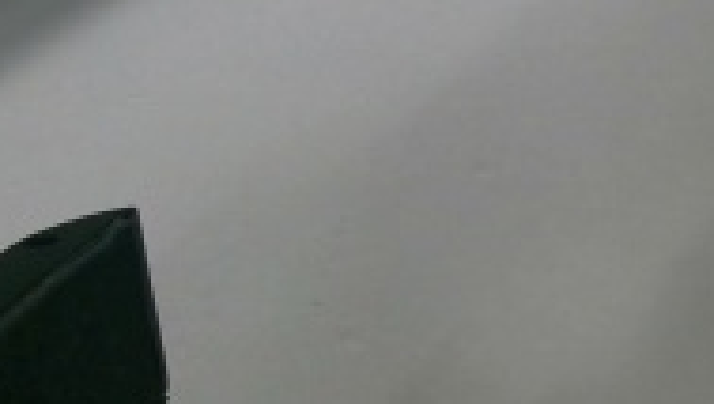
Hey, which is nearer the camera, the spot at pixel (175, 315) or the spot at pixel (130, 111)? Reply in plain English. It looks like the spot at pixel (175, 315) is nearer.
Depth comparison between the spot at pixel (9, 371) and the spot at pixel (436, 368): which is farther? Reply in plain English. The farther one is the spot at pixel (436, 368).
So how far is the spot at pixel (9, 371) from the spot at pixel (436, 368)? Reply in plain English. Around 7.9 cm, point to point.
